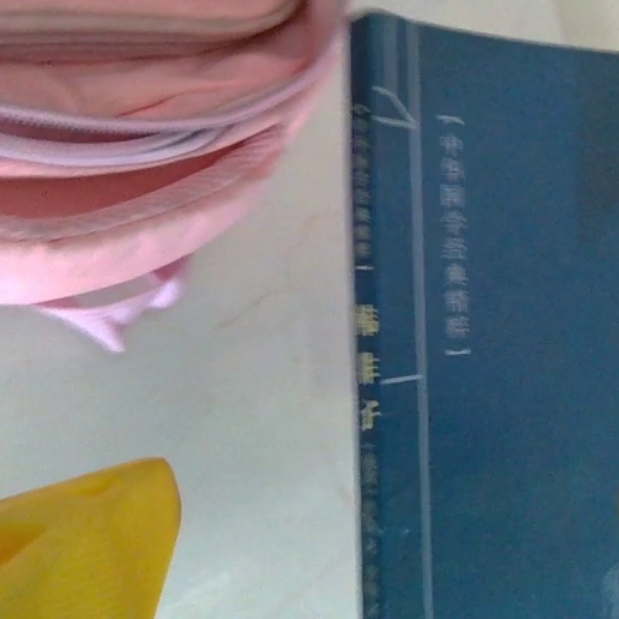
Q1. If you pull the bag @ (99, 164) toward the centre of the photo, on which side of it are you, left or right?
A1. right

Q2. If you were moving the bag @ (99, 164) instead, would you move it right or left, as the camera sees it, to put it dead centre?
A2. right

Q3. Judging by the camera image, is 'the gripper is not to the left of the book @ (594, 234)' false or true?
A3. false

